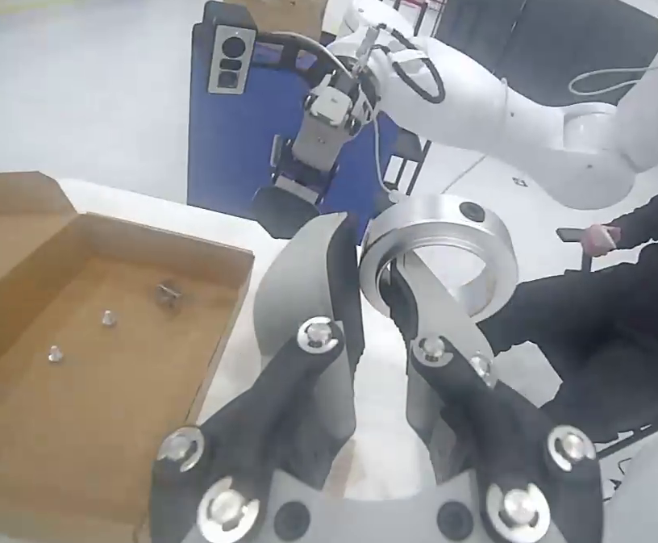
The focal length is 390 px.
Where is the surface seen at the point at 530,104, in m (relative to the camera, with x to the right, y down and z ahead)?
(0.244, -0.203, 0.429)

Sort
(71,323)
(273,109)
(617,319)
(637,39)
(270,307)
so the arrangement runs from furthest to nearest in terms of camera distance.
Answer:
(637,39) → (273,109) → (617,319) → (71,323) → (270,307)

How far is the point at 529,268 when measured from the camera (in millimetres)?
2119

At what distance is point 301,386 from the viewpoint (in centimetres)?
8.5

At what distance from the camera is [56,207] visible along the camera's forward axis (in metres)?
0.49

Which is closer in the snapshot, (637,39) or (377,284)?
(377,284)

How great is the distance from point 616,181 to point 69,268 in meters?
0.67

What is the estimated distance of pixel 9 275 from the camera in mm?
413

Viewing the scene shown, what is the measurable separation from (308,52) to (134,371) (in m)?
0.36

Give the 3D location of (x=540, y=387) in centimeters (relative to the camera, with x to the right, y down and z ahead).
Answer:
(82.8, 46.1, 143.3)

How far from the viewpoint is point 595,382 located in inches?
33.39

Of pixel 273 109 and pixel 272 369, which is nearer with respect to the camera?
pixel 272 369

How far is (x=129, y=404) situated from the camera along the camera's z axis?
403 mm

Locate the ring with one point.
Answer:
[443,227]

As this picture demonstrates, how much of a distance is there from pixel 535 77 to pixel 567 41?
0.42 metres

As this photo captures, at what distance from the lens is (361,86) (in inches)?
13.84

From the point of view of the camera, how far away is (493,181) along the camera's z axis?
9.639ft

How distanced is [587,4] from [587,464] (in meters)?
4.59
